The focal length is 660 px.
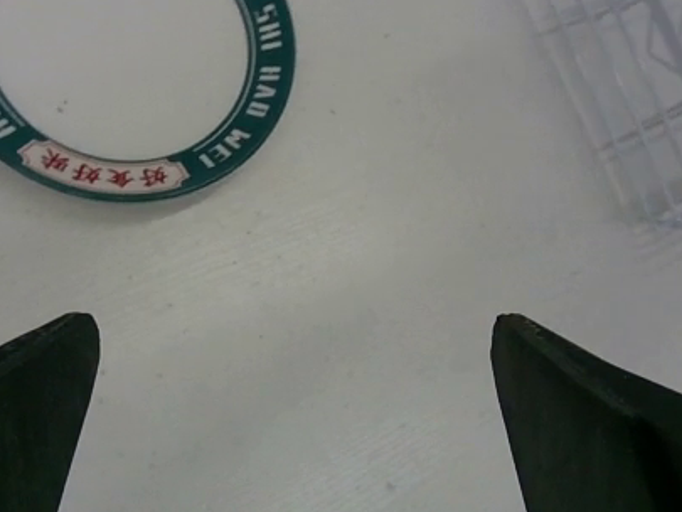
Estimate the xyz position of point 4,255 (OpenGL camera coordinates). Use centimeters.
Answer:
(-18.5, 0.0, -35.2)

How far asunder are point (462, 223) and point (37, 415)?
363 mm

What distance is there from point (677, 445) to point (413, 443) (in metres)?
0.349

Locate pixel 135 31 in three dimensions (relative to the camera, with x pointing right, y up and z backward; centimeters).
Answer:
(-12.4, 13.6, -39.3)

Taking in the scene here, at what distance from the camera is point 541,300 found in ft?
1.511

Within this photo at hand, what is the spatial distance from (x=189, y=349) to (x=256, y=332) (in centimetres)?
4.1

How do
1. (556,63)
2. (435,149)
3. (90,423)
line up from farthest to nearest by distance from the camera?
(556,63)
(435,149)
(90,423)

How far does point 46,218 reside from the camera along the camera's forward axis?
36.3 cm

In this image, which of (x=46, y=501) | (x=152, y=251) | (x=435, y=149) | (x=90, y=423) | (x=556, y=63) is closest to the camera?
(x=46, y=501)

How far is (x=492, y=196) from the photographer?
462 millimetres

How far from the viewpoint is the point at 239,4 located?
0.402 meters

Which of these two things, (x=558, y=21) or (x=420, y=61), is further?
(x=558, y=21)

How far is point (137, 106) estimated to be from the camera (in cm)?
38.8

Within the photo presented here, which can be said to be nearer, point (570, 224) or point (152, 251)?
point (152, 251)

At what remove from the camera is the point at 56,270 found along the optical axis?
14.17 inches

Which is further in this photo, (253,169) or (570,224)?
(570,224)

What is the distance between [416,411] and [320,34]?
0.255 metres

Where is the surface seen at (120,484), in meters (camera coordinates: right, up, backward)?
(-0.120, -0.124, -0.352)

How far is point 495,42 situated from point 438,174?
11.7 cm

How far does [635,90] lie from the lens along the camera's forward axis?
0.523m

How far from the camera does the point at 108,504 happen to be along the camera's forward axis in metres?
0.348

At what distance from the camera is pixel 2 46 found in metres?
0.368

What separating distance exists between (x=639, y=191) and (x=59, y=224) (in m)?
0.411
